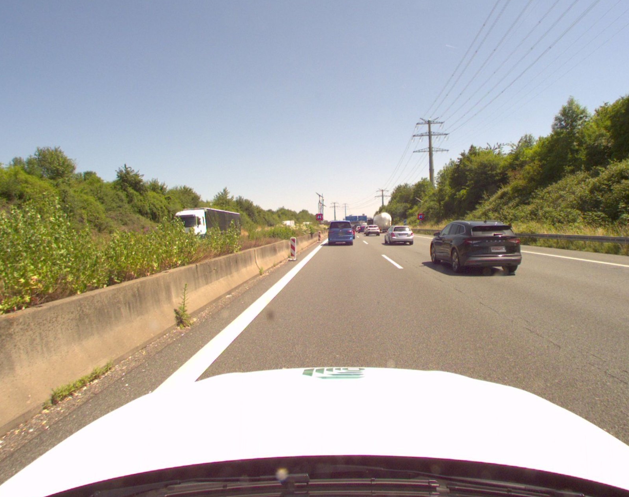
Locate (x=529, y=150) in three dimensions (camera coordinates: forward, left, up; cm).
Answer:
(4708, -2751, 1231)

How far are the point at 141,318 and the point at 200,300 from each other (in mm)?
1952

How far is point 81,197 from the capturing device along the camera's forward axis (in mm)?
39885

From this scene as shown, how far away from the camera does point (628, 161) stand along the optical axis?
24.4m

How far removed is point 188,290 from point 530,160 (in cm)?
5070

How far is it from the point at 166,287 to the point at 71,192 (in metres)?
41.6

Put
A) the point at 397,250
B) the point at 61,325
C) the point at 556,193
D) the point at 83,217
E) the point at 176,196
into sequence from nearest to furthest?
the point at 61,325 → the point at 397,250 → the point at 556,193 → the point at 83,217 → the point at 176,196

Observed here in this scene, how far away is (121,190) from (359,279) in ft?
165

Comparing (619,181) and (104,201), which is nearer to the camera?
(619,181)

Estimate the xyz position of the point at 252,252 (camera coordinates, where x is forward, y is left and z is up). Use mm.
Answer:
(11810, 1884, -82)

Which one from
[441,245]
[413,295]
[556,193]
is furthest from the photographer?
[556,193]

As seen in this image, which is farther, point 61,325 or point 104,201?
point 104,201

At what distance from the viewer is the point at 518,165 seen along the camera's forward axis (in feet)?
159

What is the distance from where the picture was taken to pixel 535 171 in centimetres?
3843

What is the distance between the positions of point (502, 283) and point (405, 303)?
11.7ft

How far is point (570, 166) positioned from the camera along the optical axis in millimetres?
35551

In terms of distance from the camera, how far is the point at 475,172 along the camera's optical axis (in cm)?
5347

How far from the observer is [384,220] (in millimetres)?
70258

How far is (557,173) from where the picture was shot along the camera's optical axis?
37.4 metres

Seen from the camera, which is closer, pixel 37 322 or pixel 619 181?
pixel 37 322

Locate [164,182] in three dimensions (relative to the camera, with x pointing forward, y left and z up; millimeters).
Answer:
(63765, 24786, 10814)

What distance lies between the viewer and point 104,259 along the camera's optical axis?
4985mm

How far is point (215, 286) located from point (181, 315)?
2.10m
